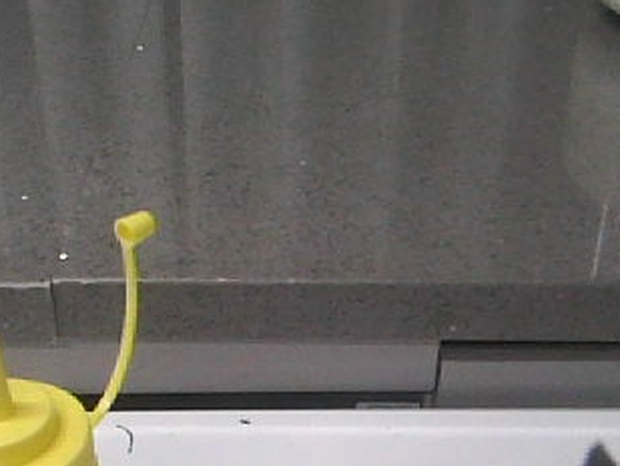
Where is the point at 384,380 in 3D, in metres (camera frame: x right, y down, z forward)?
(0.046, 0.091, 0.606)

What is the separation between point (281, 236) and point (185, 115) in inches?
8.47

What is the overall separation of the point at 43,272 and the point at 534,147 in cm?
37.4

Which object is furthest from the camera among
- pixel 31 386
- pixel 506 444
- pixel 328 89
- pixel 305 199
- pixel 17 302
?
pixel 328 89

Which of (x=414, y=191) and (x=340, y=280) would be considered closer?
(x=340, y=280)

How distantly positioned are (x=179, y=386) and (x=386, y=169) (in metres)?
0.216

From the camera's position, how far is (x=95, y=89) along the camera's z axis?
0.834 m

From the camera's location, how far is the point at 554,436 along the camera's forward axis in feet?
1.950

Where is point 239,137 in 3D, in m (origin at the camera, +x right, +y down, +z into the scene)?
(-0.053, -0.071, 0.746)

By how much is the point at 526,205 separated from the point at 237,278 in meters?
0.208

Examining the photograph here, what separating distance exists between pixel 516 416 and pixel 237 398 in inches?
6.71

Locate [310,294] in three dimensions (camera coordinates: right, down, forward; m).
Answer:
(0.000, 0.035, 0.559)

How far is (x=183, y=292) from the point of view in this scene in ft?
1.816

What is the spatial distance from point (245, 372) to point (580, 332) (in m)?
0.197

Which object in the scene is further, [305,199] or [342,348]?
[305,199]

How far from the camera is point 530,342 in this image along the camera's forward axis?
59.3 centimetres

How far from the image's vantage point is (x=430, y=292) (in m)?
0.563

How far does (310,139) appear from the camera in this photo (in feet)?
2.445

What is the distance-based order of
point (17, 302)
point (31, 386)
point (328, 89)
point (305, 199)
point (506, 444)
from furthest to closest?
point (328, 89), point (305, 199), point (506, 444), point (17, 302), point (31, 386)

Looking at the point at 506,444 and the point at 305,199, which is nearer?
the point at 506,444

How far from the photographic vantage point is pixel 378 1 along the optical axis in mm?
1106

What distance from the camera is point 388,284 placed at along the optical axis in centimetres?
56.0

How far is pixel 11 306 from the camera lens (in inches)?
21.60
